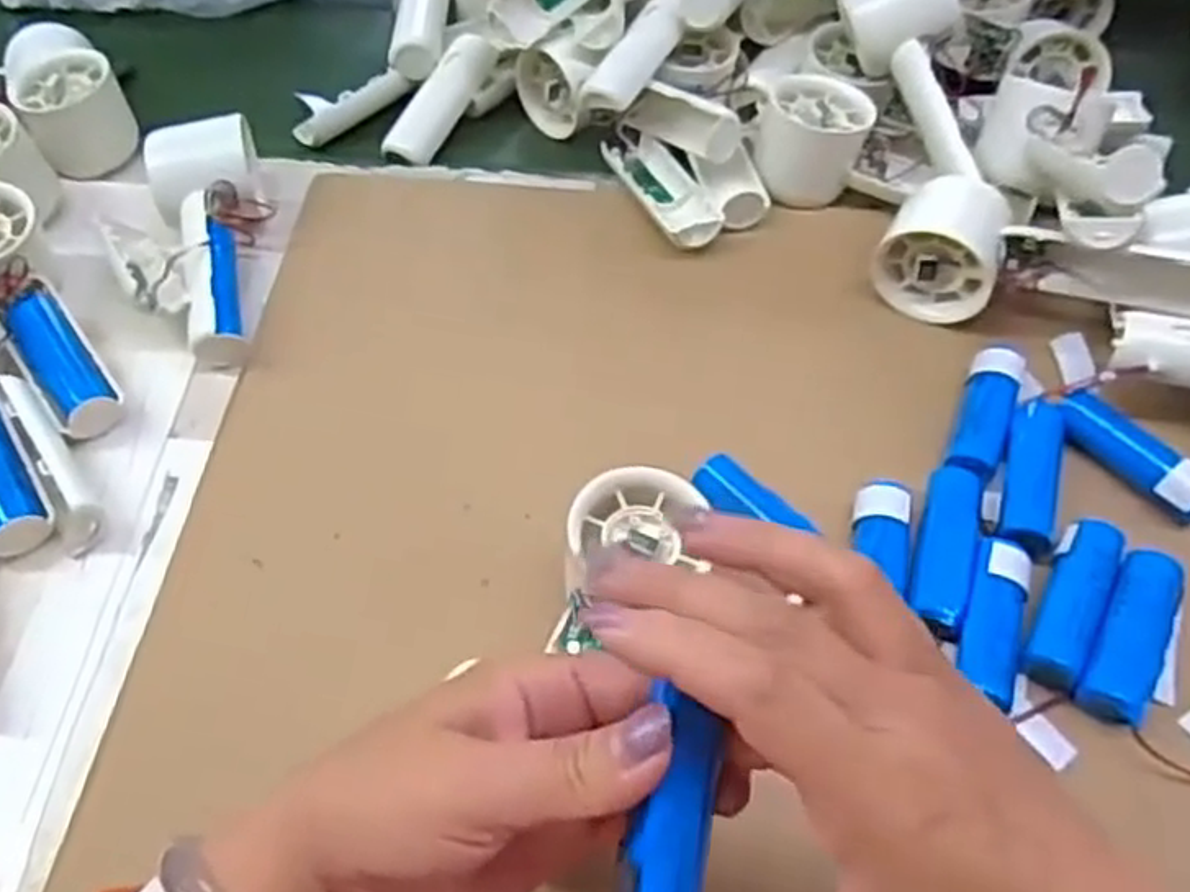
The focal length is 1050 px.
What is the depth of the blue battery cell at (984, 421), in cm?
48.7
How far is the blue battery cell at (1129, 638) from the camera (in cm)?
42.1
